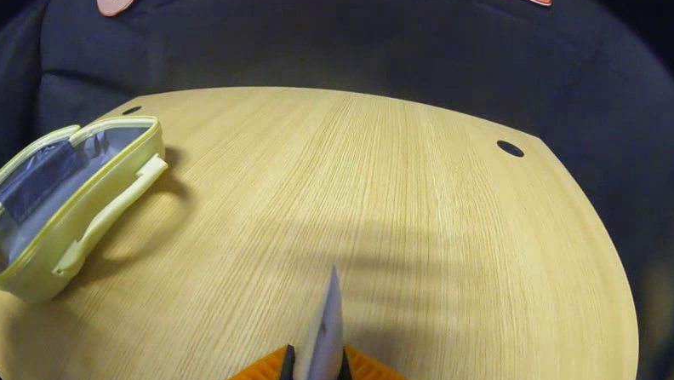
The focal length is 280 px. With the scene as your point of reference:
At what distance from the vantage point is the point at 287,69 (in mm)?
546

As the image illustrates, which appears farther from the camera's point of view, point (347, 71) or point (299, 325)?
point (347, 71)

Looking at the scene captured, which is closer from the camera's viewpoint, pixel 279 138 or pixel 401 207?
pixel 401 207

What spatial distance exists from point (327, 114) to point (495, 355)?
433 mm

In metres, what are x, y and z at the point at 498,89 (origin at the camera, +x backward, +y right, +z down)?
(-0.462, 0.334, -0.250)

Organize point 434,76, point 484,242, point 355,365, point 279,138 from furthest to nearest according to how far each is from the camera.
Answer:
1. point 434,76
2. point 279,138
3. point 484,242
4. point 355,365

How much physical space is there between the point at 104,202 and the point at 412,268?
0.280 meters

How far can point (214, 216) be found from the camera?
0.782 feet

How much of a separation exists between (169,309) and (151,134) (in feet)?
0.691

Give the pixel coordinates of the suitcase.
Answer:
(57,193)

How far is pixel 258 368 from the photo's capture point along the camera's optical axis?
0.314ft

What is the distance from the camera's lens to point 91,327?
0.124 meters

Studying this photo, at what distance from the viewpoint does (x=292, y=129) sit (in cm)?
39.4

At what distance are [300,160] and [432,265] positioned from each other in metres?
0.200

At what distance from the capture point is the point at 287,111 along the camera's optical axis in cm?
46.0

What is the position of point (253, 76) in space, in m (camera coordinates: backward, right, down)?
(-0.570, -0.183, -0.309)

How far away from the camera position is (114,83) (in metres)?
0.540

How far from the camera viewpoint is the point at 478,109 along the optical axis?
0.510 metres
